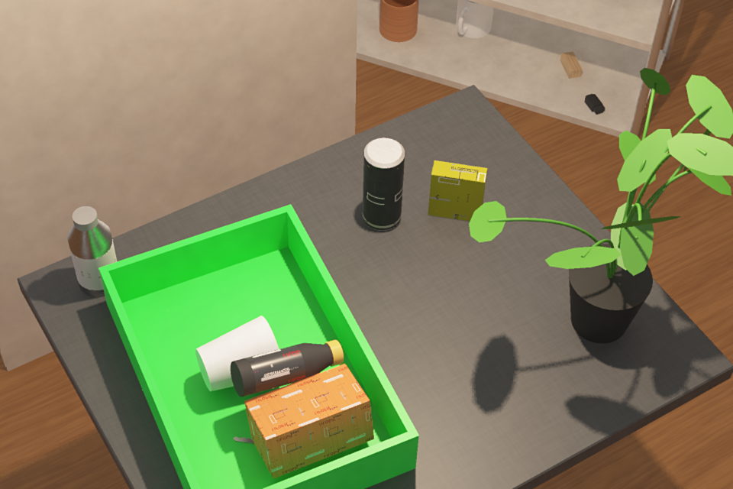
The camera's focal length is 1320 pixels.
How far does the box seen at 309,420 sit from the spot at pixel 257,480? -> ~0.11 meters.
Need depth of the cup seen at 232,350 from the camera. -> ~1.57 meters.
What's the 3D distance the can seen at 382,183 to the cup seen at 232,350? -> ~0.31 meters.
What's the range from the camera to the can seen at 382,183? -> ~1.71 meters.
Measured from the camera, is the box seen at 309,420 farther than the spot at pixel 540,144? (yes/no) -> No.
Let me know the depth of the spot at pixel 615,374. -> ~1.65 meters.
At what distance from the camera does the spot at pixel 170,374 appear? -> ~1.63 meters.
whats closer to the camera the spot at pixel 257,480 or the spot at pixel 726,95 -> The spot at pixel 257,480.
